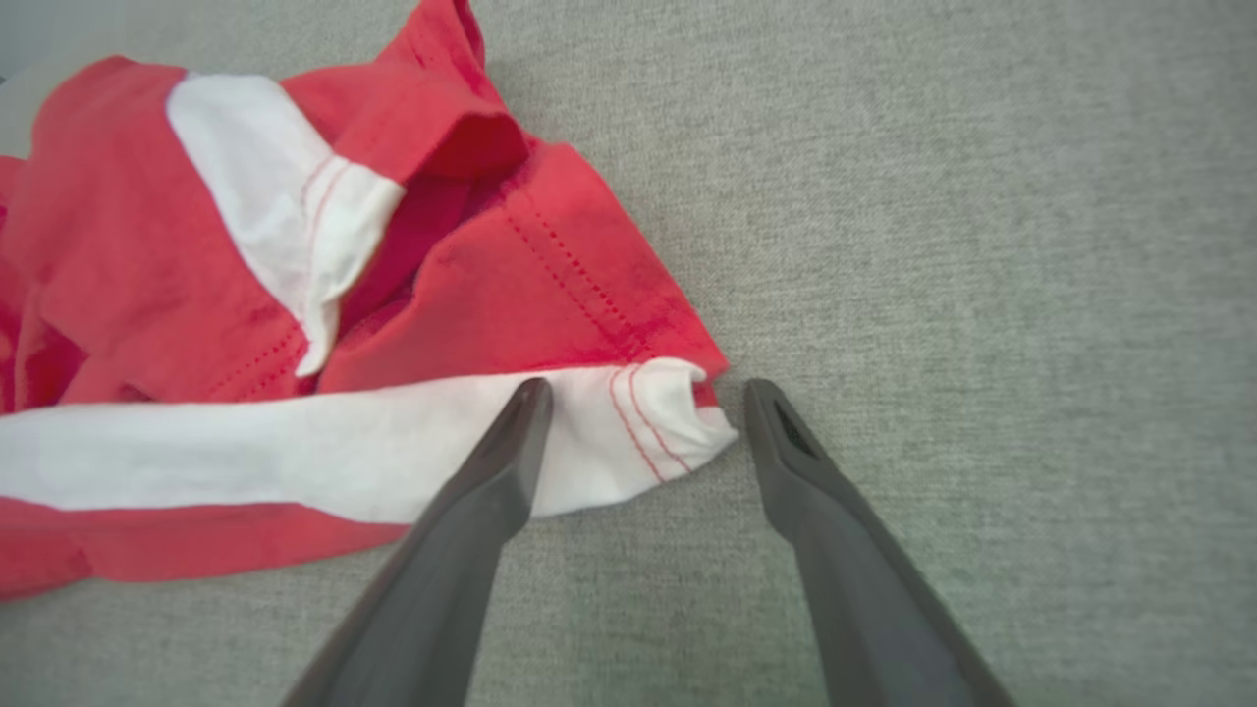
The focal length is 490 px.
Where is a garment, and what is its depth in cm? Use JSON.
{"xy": [147, 245], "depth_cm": 10.0}
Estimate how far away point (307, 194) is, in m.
0.092
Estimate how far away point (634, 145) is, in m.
0.128
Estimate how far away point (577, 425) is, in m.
0.097
